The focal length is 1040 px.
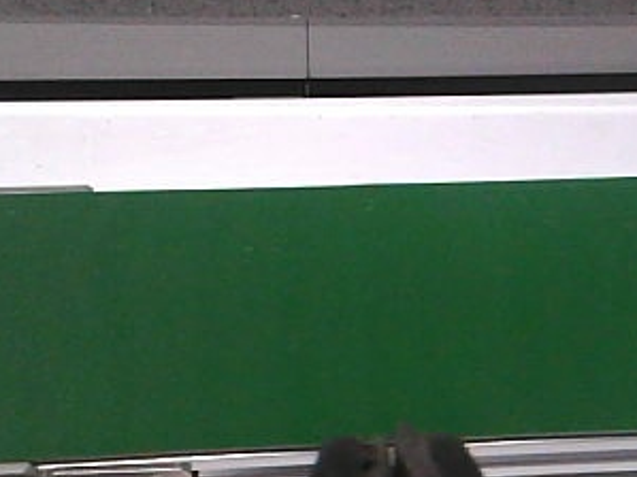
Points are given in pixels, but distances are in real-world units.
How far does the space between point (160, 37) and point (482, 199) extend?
259mm

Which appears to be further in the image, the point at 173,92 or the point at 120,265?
the point at 173,92

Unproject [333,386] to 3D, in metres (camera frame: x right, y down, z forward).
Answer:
(0.006, 0.055, 0.388)

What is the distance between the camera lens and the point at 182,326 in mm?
413

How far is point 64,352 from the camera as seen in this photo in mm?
405

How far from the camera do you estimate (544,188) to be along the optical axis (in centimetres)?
47.3

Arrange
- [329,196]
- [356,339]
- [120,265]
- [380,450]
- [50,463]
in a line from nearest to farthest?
[380,450]
[50,463]
[356,339]
[120,265]
[329,196]

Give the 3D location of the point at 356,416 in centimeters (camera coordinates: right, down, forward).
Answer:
(1.4, 6.5, 37.7)

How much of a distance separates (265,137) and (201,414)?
0.918 ft

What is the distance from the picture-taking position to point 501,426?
0.372m

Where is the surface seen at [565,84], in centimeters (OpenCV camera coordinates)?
(15.8, -9.9, 66.2)

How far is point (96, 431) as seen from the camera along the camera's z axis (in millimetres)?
375

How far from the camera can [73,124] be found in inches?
25.23

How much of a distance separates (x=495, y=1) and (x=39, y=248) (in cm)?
31.2

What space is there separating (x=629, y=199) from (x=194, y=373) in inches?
8.34

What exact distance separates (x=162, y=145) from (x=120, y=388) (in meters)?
0.258

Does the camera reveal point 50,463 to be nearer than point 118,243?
Yes

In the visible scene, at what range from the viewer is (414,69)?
65.5cm

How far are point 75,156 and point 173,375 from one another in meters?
0.257

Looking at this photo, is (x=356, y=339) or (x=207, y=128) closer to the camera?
(x=356, y=339)

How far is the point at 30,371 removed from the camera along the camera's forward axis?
0.398 meters

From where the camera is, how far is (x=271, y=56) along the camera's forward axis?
648 millimetres

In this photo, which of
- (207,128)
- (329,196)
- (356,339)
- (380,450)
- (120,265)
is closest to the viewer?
(380,450)
